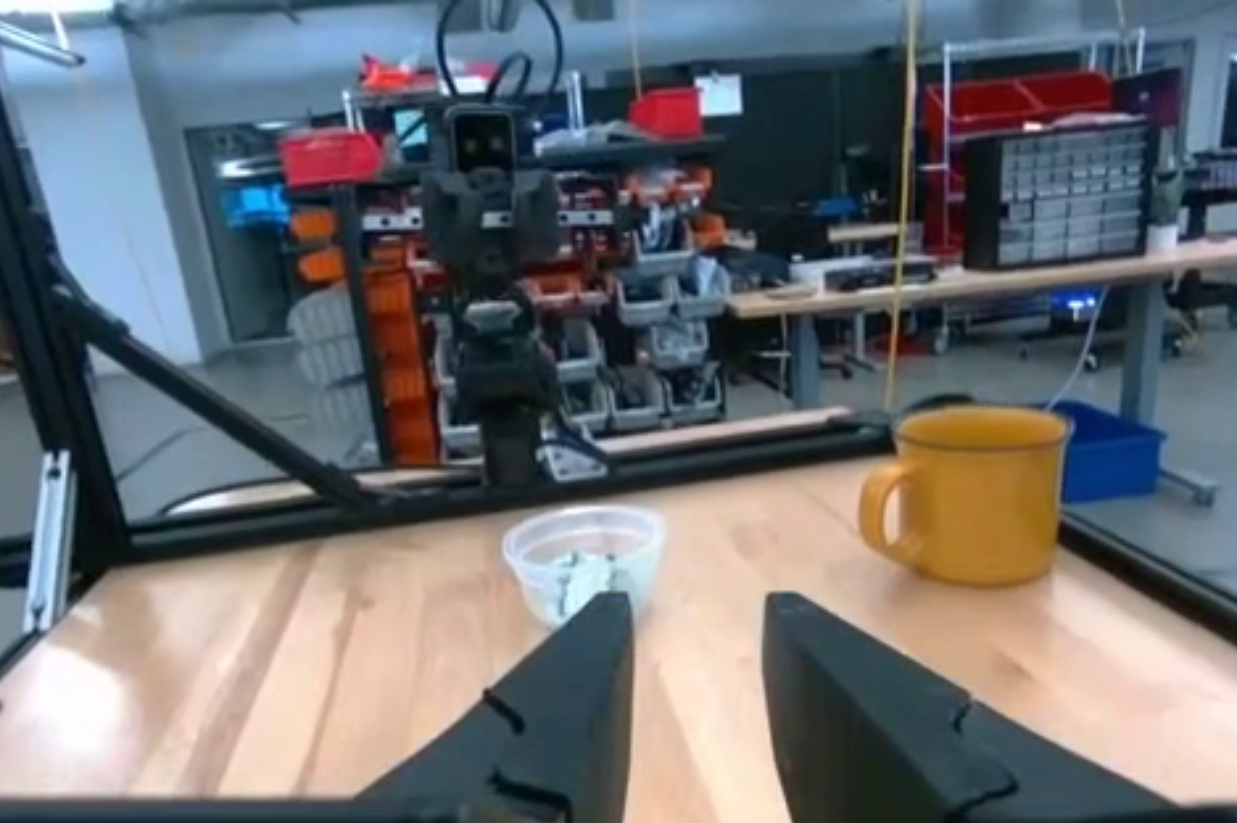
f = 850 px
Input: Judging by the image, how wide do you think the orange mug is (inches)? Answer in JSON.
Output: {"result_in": 4.8}
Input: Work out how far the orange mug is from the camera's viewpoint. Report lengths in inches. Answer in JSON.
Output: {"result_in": 20.4}
